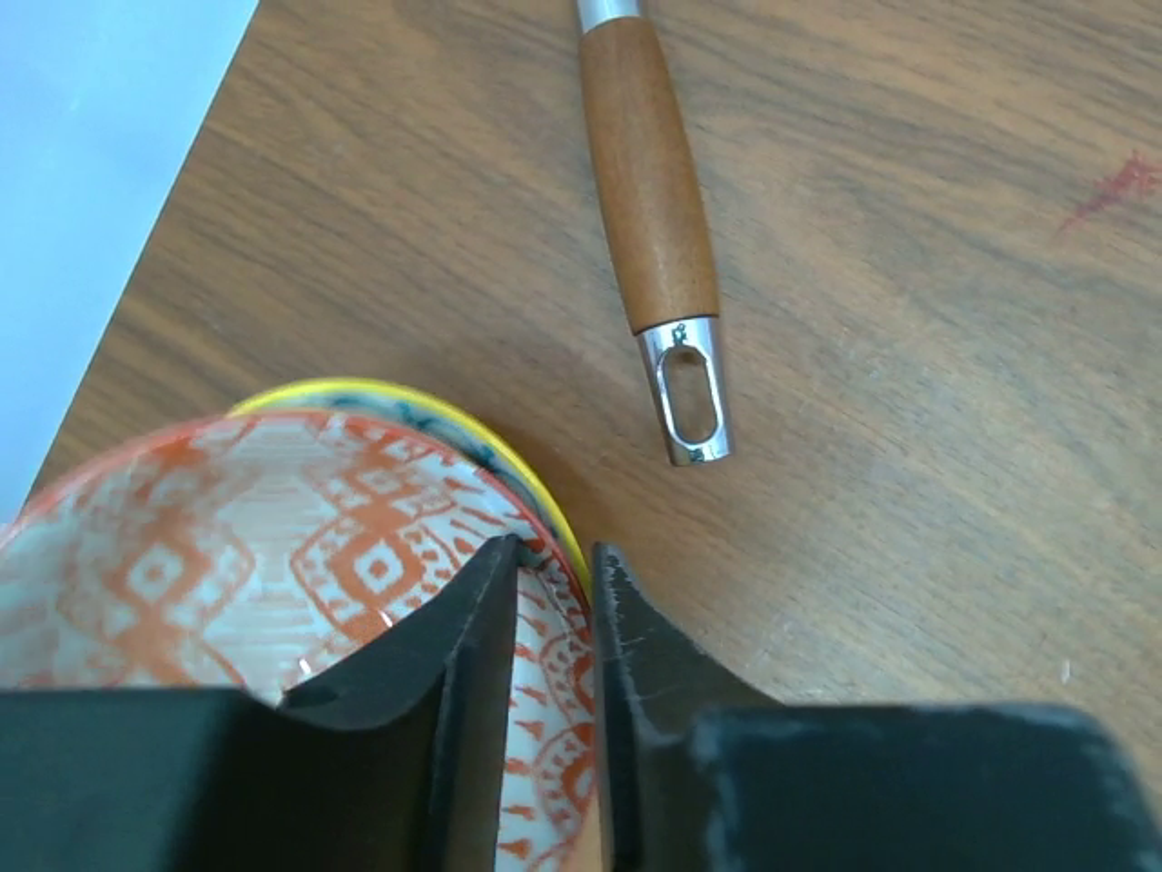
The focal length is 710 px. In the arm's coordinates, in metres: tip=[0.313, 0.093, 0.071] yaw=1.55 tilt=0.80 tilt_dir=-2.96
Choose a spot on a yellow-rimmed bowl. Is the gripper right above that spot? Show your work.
Yellow-rimmed bowl: at (389, 400)
Where the gripper would land: (554, 557)
Gap right in the image ≈ -0.039 m
Gap up in the image ≈ 0.033 m
Image right, in the arm's axes = (cos(yaw), sin(yaw)) = (cos(1.55), sin(1.55)) = (0.021, 1.000)
Image up, in the arm's axes = (-sin(yaw), cos(yaw)) = (-1.000, 0.021)
Move = gap right × image right + gap up × image up = -0.039 × (0.021, 1.000) + 0.033 × (-1.000, 0.021) = (-0.034, -0.038) m
New position = tip + move = (0.313, 0.093) + (-0.034, -0.038) = (0.279, 0.055) m
Length of the move = √((-0.034)² + (-0.038)²) = 0.051 m
Lined up (within 0.02 m)? 0.051 ≥ 0.02, so no
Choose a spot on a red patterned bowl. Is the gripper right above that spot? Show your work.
Red patterned bowl: at (224, 549)
Where the gripper would land: (554, 557)
Gap right in the image ≈ -0.068 m
Gap up in the image ≈ 0.002 m
Image right, in the arm's axes = (cos(yaw), sin(yaw)) = (cos(1.55), sin(1.55)) = (0.021, 1.000)
Image up, in the arm's axes = (-sin(yaw), cos(yaw)) = (-1.000, 0.021)
Move = gap right × image right + gap up × image up = -0.068 × (0.021, 1.000) + 0.002 × (-1.000, 0.021) = (-0.003, -0.068) m
New position = tip + move = (0.313, 0.093) + (-0.003, -0.068) = (0.310, 0.025) m
Length of the move = √((-0.003)² + (-0.068)²) = 0.068 m
Lined up (within 0.02 m)? 0.068 ≥ 0.02, so no
